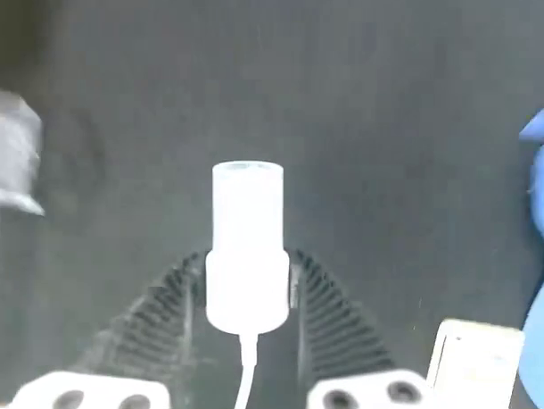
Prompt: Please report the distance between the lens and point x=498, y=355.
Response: 276 millimeters from the camera.

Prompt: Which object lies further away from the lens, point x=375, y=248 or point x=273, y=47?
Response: Point x=375, y=248 lies farther out.

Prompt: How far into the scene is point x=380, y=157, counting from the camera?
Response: Looks like 230 millimeters.

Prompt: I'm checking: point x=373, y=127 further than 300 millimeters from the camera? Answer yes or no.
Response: No.

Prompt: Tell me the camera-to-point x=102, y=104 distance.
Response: Approximately 190 millimeters.

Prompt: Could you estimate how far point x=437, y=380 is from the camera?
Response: Its depth is about 266 millimeters.

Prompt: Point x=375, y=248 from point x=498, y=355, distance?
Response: I get 129 millimeters.

